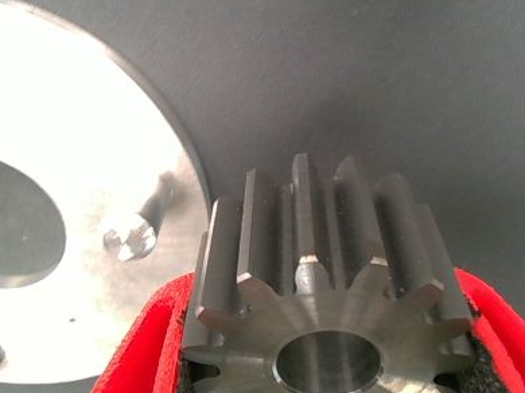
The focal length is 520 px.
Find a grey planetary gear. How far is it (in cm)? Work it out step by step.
Pixel: (327, 319)
Endpoints: (184, 347), (447, 259)
Apparent span = √((447 - 184)² + (347 - 259)²) = 277 px
True span ≈ 4.0 cm
Distance = focal length · true span / apparent span = 520 · 4.0 / 277 = 7.5 cm
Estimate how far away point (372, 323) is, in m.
0.07
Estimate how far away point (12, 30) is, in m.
0.12
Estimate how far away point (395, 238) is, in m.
0.08
